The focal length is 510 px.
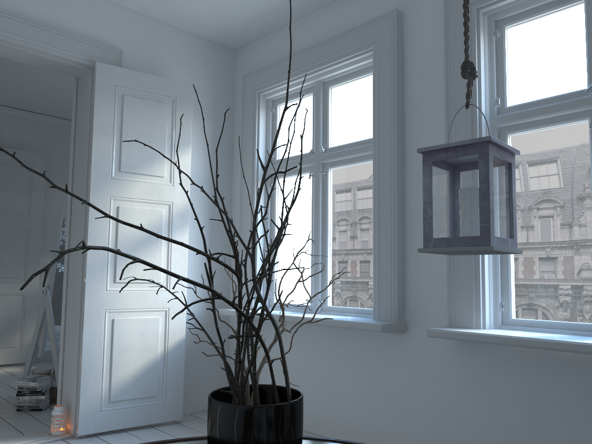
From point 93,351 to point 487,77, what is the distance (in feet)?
9.01

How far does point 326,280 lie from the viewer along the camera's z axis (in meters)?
3.35

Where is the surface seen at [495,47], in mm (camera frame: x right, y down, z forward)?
(1020, -939, 2619)

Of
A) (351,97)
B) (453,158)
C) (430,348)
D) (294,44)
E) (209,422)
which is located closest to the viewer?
(209,422)

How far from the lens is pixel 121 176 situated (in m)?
3.34

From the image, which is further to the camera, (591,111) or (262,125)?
(262,125)

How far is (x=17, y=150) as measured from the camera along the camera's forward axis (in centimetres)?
565

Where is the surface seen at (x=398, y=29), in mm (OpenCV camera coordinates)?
(586, -1157, 2942)

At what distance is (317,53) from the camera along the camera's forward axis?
3.39 meters

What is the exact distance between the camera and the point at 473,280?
98.1 inches

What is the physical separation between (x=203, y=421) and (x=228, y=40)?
9.26ft

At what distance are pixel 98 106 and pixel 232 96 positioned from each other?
1.16m

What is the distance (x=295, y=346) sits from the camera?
3.43m

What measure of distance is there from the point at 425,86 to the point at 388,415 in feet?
6.05

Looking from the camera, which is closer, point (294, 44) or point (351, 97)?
point (351, 97)

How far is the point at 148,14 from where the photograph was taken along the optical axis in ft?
11.8

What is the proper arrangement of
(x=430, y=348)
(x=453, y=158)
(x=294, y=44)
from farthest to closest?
(x=294, y=44)
(x=430, y=348)
(x=453, y=158)

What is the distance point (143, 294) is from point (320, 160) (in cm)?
146

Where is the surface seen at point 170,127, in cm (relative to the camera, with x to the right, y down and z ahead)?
(-87, -72, 355)

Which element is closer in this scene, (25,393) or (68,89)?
(25,393)

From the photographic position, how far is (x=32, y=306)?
5641 millimetres

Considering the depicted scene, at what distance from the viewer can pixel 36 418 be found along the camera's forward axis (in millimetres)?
3525

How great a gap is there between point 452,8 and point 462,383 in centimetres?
193
